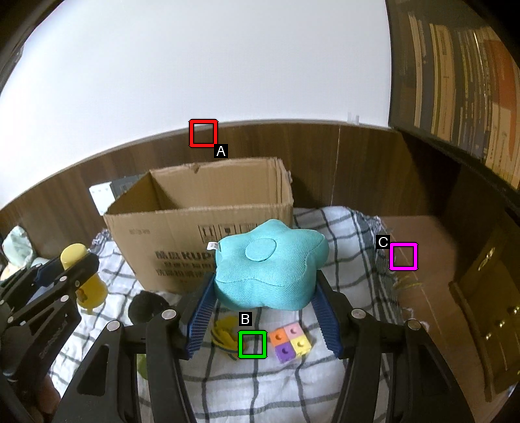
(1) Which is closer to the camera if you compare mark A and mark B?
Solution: mark B
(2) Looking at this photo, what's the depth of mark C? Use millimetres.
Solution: 323 millimeters
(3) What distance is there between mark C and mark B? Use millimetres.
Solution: 324 millimeters
